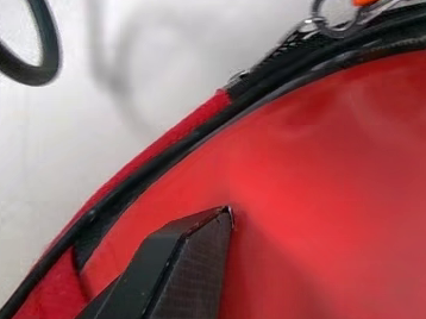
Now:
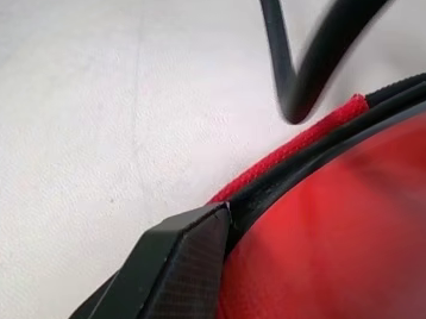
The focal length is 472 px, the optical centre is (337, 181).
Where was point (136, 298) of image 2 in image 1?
on the gripper
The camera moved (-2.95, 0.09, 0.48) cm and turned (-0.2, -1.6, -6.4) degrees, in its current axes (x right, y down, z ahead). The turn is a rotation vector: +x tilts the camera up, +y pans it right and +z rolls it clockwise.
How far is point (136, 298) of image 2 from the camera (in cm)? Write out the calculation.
Same point in image 1: it moves with the camera, so can't triangulate
Depth by eye ≈ 6.4 cm
